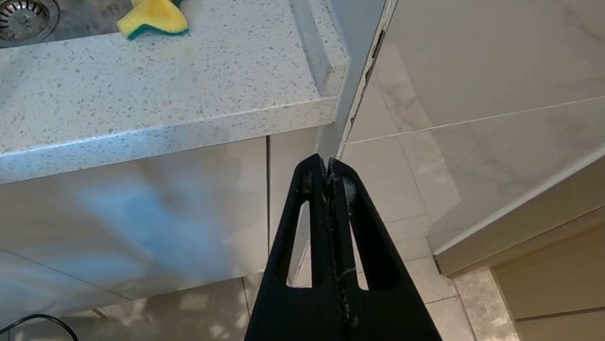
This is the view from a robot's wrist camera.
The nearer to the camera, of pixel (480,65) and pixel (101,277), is pixel (480,65).
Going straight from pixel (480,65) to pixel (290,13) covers 15.6 centimetres.
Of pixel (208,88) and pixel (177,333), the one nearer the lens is pixel (208,88).
